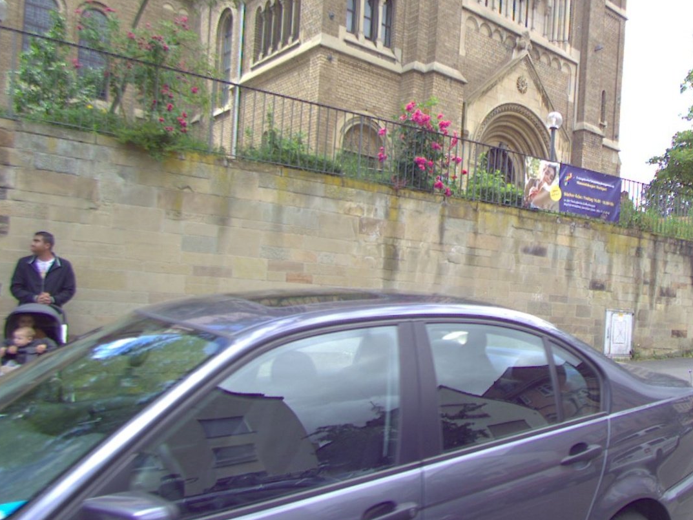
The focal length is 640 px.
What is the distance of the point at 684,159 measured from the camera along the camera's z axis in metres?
22.0

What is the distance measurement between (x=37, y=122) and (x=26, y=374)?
7.19m

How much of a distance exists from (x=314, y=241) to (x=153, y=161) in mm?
2173

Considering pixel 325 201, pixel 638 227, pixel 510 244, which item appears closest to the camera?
pixel 325 201

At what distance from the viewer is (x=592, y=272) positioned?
11211 mm

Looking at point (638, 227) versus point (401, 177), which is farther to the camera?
point (638, 227)

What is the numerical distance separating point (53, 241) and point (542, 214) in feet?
23.9

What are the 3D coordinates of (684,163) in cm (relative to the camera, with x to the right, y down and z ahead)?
(1241, -348, 2223)

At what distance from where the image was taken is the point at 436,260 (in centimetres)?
978

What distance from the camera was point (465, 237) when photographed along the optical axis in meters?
10.0

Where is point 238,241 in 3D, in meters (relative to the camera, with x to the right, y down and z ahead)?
(-1.34, -0.22, 8.52)

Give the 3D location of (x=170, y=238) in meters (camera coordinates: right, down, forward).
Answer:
(-2.07, -0.24, 8.17)

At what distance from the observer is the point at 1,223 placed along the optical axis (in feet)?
24.5

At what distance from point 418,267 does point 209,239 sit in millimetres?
3069

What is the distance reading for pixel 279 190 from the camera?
875cm

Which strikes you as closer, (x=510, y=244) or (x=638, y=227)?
(x=510, y=244)

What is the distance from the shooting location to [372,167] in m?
9.92

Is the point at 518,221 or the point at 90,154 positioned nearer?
the point at 90,154

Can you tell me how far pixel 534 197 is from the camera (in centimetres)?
1091

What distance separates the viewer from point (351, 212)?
9.20m

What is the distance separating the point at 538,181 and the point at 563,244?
1.15 metres

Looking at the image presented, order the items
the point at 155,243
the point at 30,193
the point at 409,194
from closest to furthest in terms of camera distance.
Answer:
the point at 30,193, the point at 155,243, the point at 409,194

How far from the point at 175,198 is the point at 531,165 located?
5.94 meters
